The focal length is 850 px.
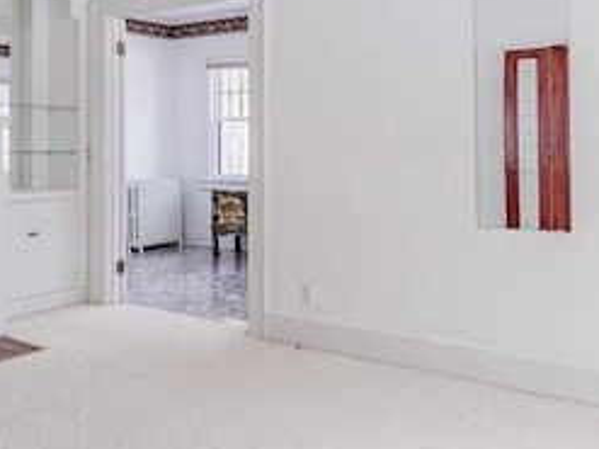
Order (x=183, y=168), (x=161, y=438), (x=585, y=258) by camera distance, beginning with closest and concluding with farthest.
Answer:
(x=161, y=438), (x=585, y=258), (x=183, y=168)

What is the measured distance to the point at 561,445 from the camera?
3613 mm

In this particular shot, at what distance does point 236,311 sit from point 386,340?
1.40 metres

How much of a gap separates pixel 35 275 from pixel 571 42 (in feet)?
11.1

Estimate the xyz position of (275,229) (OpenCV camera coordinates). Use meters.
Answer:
(-0.15, 0.02, 4.93)

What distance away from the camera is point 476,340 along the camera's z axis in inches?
172

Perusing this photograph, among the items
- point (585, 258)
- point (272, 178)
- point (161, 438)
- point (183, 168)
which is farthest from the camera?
point (183, 168)

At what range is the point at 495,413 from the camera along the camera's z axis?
3924mm

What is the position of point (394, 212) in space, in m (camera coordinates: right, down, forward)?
(0.46, -0.07, 4.54)

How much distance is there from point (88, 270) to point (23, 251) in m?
0.60

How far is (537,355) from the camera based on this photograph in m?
4.23

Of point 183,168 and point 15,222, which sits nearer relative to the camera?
point 15,222

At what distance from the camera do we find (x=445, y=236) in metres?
4.41

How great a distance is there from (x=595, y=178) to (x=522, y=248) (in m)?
0.45

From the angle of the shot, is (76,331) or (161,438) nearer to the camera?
(161,438)

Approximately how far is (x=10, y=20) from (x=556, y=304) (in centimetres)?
382

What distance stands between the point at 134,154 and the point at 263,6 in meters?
4.11

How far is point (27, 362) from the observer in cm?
427

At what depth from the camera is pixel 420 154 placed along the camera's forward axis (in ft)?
14.5

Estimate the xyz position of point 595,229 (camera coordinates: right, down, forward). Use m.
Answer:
(1.25, 0.00, 4.06)

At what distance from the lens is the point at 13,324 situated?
5033 mm

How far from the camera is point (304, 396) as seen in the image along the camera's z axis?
398 centimetres
